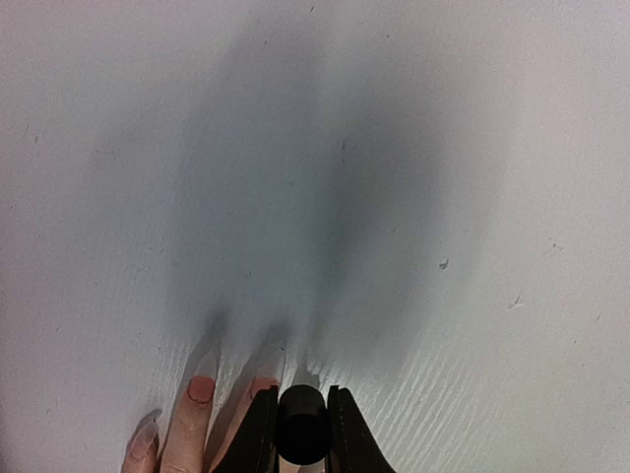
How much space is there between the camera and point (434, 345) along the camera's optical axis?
0.131 meters

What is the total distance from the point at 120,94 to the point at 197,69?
0.125 ft

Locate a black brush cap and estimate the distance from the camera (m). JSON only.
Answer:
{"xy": [300, 434], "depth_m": 0.067}

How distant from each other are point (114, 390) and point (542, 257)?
212mm

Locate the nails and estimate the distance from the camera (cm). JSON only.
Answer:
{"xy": [201, 387], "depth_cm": 11.5}

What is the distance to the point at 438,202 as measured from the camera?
12.9 cm

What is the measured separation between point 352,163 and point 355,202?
0.051 feet

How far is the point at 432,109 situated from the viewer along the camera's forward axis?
0.421 ft

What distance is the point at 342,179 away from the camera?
0.129 meters

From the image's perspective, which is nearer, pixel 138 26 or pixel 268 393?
pixel 268 393

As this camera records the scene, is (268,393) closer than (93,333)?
Yes

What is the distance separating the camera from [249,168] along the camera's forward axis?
128mm

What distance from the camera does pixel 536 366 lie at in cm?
13.2

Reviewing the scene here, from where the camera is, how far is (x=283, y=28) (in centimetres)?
12.7

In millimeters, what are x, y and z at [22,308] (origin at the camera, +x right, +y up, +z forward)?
(-150, -41, 129)

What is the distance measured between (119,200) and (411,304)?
0.428ft

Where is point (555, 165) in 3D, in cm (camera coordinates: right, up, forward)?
(12.0, 3.2, 12.9)

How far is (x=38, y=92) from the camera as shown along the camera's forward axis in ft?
0.414
